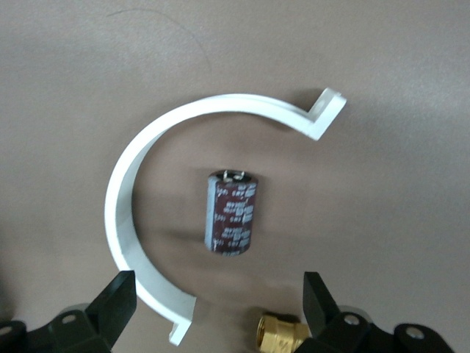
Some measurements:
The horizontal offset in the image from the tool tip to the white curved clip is 6 centimetres to the left.
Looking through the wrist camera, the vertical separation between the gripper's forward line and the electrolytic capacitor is 4 centimetres up.
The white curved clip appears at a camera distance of 18 centimetres.
